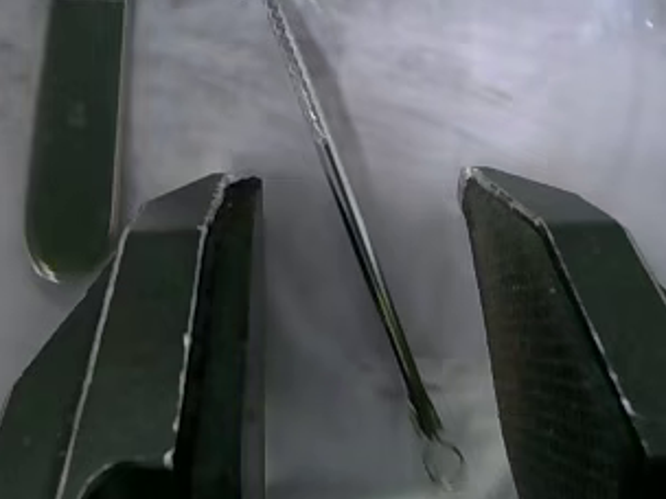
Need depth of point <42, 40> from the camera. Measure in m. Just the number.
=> 0.104
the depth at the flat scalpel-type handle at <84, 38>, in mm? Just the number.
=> 104
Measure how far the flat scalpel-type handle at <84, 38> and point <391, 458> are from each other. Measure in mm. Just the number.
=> 62
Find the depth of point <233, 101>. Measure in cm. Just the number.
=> 10.3
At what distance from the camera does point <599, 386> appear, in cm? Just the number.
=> 6.6
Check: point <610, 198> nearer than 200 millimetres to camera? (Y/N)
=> Y
